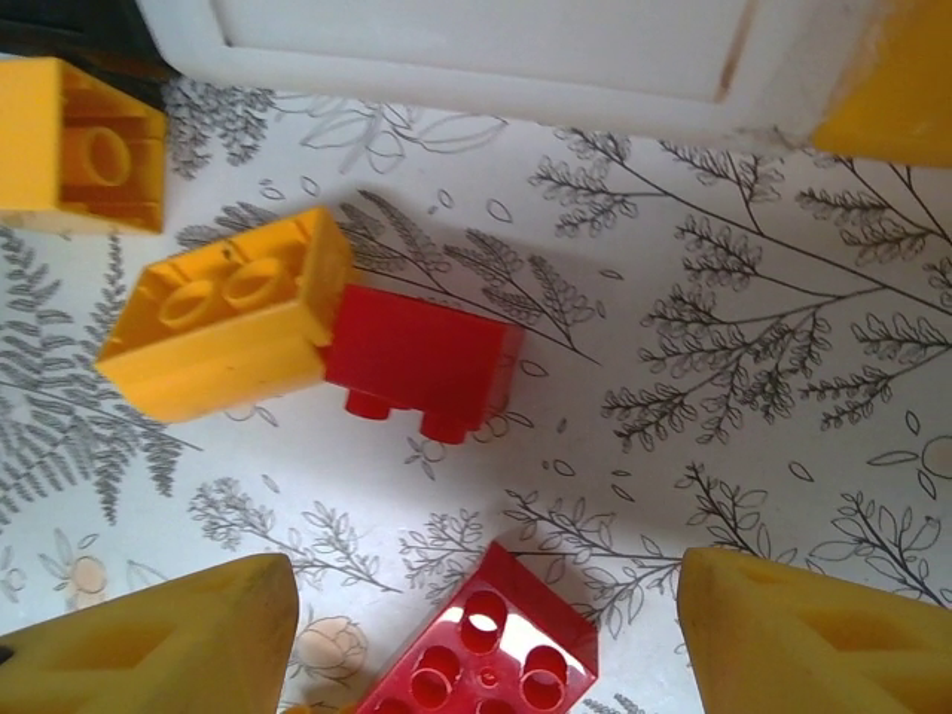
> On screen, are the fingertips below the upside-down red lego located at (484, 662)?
No.
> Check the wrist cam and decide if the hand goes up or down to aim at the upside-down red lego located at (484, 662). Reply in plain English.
Down from the camera's view.
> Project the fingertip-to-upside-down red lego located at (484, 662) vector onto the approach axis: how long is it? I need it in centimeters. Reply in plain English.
It's 1.0 centimetres.
